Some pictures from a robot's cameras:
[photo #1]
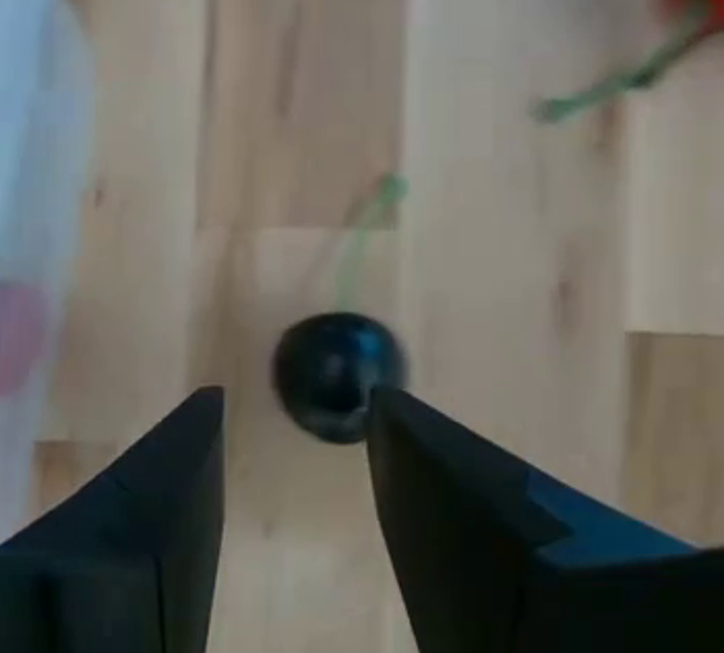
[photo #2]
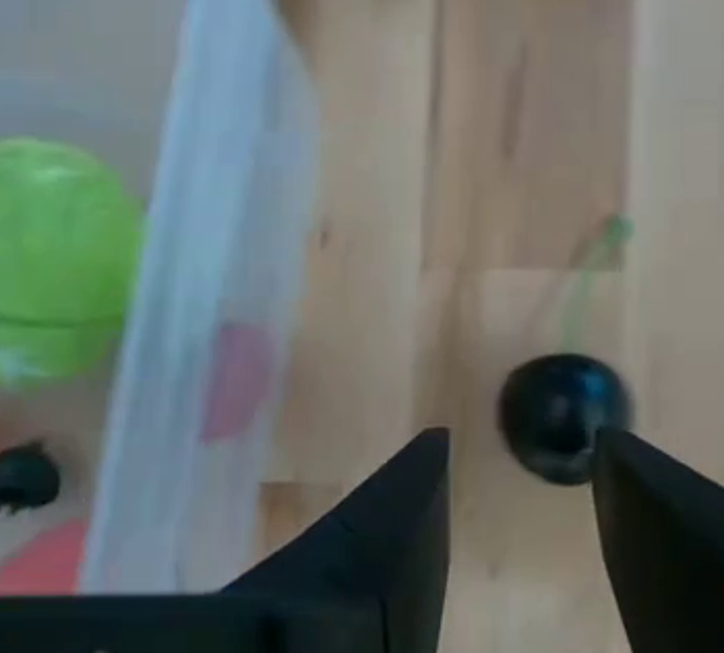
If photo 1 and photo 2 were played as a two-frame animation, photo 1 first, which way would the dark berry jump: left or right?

Right

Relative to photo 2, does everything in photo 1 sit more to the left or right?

Left

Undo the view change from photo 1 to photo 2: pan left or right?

Right

